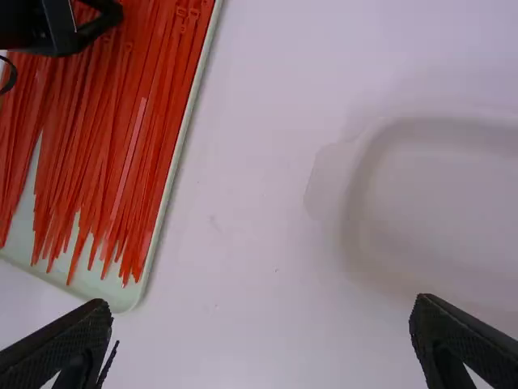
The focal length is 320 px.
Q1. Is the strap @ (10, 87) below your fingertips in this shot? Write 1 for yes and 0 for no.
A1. 0

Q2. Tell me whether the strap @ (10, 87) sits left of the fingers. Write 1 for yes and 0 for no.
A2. 1

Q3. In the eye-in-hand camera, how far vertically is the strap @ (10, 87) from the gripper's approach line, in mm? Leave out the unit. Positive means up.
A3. 29

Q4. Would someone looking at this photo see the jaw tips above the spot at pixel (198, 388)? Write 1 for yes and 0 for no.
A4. 1

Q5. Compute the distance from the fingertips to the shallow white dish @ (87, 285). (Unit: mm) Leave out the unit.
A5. 318

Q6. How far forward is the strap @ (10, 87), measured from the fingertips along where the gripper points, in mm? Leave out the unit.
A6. 319

